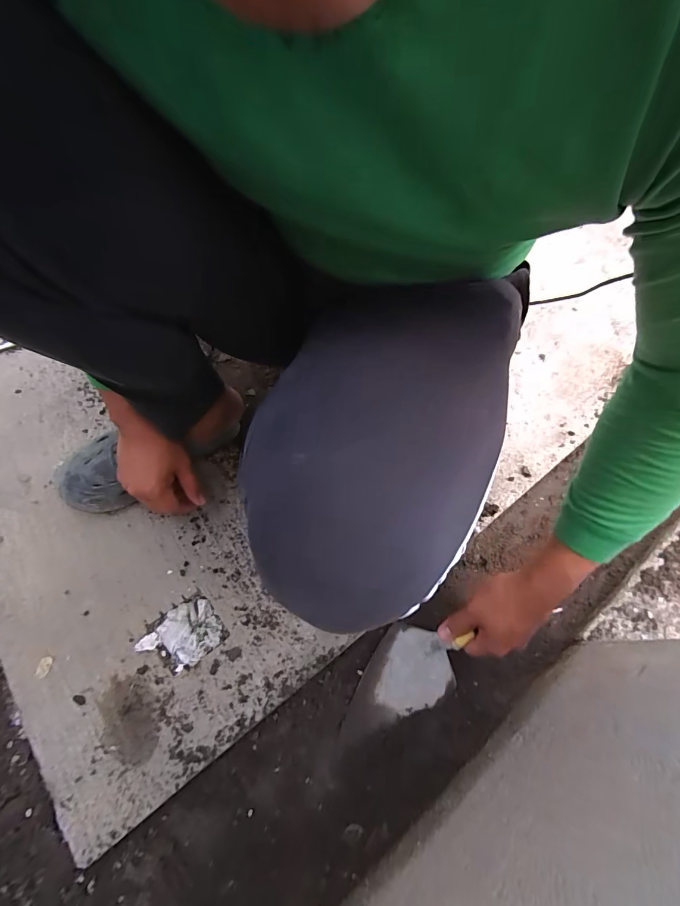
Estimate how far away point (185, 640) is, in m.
0.518
